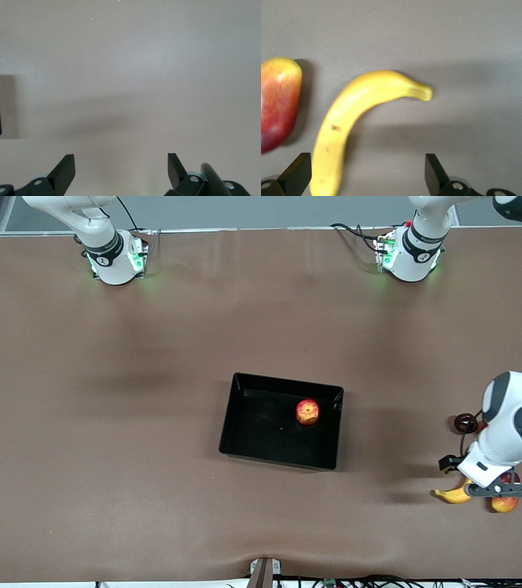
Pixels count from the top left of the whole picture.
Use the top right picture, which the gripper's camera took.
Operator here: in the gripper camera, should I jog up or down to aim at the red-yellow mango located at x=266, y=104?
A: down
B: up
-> B: up
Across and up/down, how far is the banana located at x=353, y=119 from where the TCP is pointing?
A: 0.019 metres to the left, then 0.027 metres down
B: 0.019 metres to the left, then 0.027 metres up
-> B: 0.019 metres to the left, then 0.027 metres up
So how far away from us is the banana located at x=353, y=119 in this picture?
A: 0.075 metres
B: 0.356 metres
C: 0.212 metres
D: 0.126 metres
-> C: 0.212 metres
